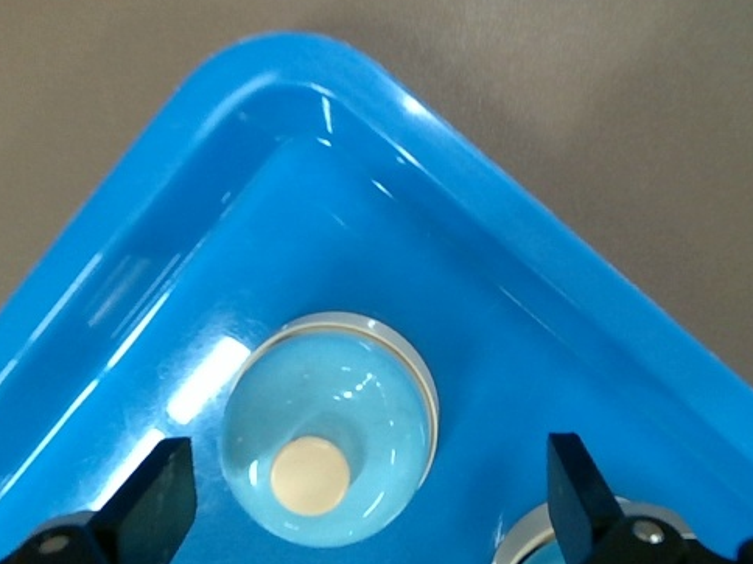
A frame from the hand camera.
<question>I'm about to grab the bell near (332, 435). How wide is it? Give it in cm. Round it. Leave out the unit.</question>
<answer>6</answer>
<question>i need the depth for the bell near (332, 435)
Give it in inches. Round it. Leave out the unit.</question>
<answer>6</answer>
